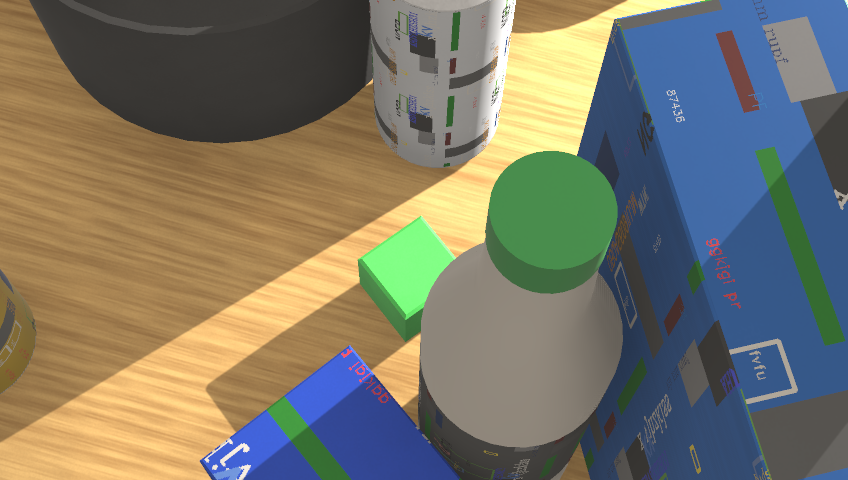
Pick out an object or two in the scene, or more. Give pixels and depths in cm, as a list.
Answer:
- cube (404, 274): 52.4 cm

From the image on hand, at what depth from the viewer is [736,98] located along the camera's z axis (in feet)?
1.12

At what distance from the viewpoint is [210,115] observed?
0.55 metres

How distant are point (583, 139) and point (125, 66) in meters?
0.20

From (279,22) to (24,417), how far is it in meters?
0.18

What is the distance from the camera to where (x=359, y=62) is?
563 millimetres

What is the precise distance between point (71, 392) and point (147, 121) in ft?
0.38

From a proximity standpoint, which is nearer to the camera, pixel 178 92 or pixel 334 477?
pixel 334 477

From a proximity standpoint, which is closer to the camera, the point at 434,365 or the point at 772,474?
the point at 772,474

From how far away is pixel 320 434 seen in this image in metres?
0.46

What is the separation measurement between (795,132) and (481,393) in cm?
11.3

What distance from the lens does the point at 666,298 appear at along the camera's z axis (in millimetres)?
359

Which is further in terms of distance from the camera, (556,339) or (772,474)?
(556,339)

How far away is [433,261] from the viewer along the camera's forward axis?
20.71 inches

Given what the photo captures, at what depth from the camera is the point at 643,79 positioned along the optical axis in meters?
0.34

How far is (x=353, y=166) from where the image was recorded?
57.4 centimetres

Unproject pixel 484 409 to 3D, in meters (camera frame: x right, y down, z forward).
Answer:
(0.017, 0.048, 0.390)

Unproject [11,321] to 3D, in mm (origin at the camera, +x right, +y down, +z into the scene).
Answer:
(-154, 30, 508)
